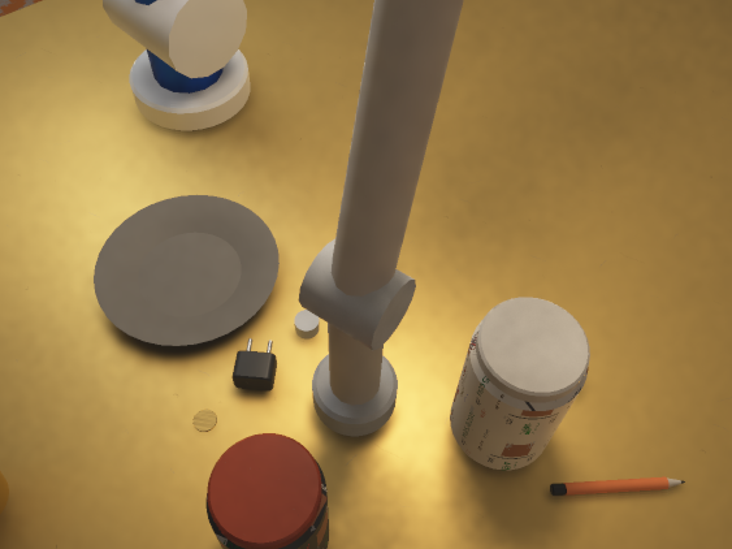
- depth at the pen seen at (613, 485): 62.7 cm.
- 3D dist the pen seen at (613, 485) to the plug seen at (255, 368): 32.6 cm.
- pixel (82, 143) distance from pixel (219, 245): 22.7 cm.
